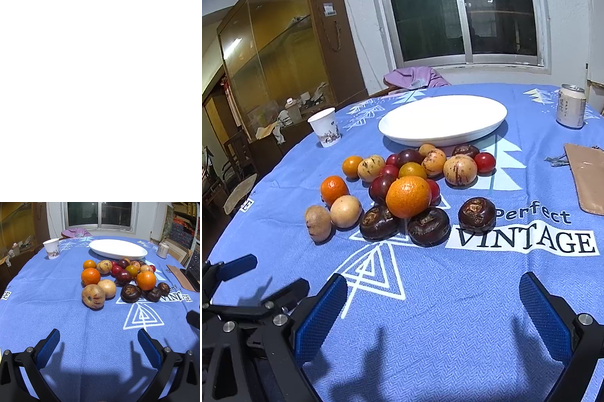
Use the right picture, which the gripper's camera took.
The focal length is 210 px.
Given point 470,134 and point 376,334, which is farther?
point 470,134

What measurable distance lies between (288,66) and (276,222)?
4.934 ft

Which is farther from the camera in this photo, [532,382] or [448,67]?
[448,67]

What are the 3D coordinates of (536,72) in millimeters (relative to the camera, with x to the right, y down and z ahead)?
(878, -926, 1069)

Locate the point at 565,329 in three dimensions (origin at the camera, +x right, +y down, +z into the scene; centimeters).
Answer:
(5.8, 4.7, 5.1)

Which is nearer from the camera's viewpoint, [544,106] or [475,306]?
[475,306]

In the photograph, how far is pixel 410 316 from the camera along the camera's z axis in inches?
6.28

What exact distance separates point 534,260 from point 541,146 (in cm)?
23.5

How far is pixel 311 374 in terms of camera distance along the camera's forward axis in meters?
0.13

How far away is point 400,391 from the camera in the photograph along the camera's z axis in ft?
0.37

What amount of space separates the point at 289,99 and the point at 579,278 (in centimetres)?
162.9

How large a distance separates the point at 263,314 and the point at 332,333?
7.7 centimetres

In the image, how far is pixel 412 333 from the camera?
5.83 inches

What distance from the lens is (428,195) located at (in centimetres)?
21.4

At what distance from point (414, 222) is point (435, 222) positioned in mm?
23

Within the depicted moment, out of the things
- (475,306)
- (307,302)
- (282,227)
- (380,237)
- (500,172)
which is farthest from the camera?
(282,227)

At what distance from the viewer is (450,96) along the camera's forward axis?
1.589ft

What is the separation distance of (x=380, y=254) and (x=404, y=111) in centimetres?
38.0

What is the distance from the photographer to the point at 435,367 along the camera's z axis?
0.12m

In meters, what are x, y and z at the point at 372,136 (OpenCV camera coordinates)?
(-0.074, -0.148, 0.475)

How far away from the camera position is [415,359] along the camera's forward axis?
0.429 feet

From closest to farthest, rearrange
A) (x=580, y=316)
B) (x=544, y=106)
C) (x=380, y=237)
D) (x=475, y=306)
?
1. (x=580, y=316)
2. (x=475, y=306)
3. (x=380, y=237)
4. (x=544, y=106)

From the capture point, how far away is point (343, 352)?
0.476 ft
